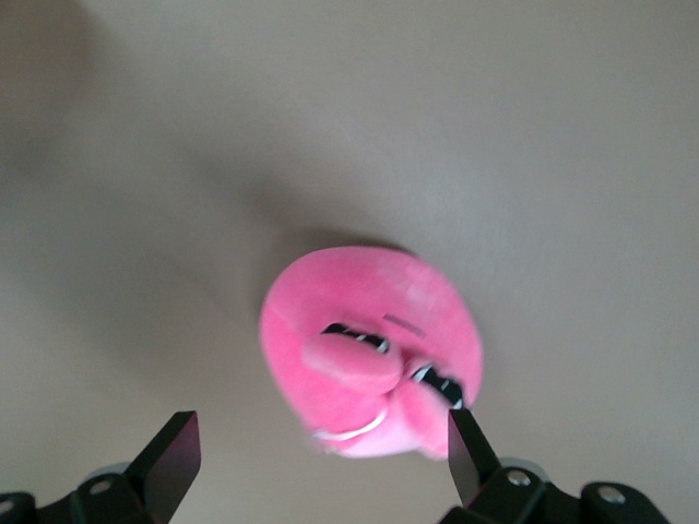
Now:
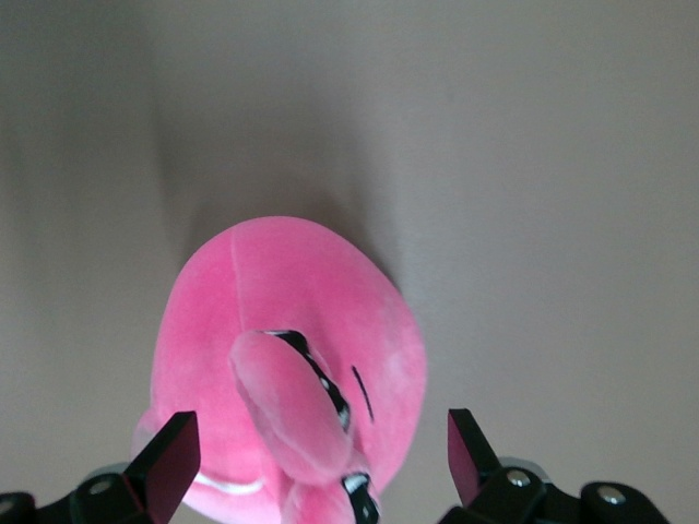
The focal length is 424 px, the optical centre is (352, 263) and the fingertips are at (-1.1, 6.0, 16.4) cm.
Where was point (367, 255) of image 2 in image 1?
[353, 244]
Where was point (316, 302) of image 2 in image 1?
[334, 300]
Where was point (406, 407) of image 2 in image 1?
[447, 311]
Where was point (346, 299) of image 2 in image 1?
[351, 283]
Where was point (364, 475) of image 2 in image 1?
[427, 366]
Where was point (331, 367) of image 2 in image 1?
[371, 326]
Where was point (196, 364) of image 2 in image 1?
[302, 380]
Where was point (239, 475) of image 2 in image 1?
[367, 418]
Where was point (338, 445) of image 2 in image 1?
[382, 361]
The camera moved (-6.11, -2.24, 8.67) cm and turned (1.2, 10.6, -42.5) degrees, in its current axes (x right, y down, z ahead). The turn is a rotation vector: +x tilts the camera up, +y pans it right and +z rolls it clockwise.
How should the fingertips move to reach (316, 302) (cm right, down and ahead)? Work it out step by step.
In image 1: (334, 300)
Lens distortion: small
Without the rotation = (334, 300) rotated by (-1.2, -10.6, 42.5) degrees = (237, 258)
Shift in x = 237 - 316 = -79 px
Pixels from centre = 237 - 352 = -115 px
Depth = (focal length × move right - pixels from centre × move ahead) / shift = (424 × (-6.11) - (-115) × 8.67) / (-79) = (-2590.64 - (-997.05)) / (-79) = -1593.59 / (-79) = 20.2 cm
Right of the camera = (x - centre x) × depth / focal length = (316 - 352) × 20.2 / 424 = -1.7 cm
Down from the camera = (y - centre y) × depth / focal length = (302 - 263) × 20.2 / 424 = 1.9 cm
Offset = (right, down, depth) - fingertips = (-1.7, 1.9, 20.2) - (-1.1, 6.0, 16.4) = (-0.6, -4.1, 3.8) cm
Between the fingers? no
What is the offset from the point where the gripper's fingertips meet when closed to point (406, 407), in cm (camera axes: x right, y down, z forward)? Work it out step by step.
In image 1: (447, 311)
Lens distortion: small
Without the rotation = (447, 311) rotated by (-1.2, -10.6, 42.5) degrees = (315, 342)
Shift in x = 315 - 406 = -91 px
Pixels from centre = 315 - 352 = -37 px
Depth = (focal length × move right - pixels from centre × move ahead) / shift = (424 × (-6.11) - (-37) × 8.67) / (-91) = (-2590.64 - (-320.79)) / (-91) = -2269.85 / (-91) = 24.9 cm
Right of the camera = (x - centre x) × depth / focal length = (406 - 352) × 24.9 / 424 = 3.2 cm
Down from the camera = (y - centre y) × depth / focal length = (407 - 263) × 24.9 / 424 = 8.5 cm
Offset = (right, down, depth) - fingertips = (3.2, 8.5, 24.9) - (-1.1, 6.0, 16.4) = (4.3, 2.5, 8.5) cm
Between the fingers? no
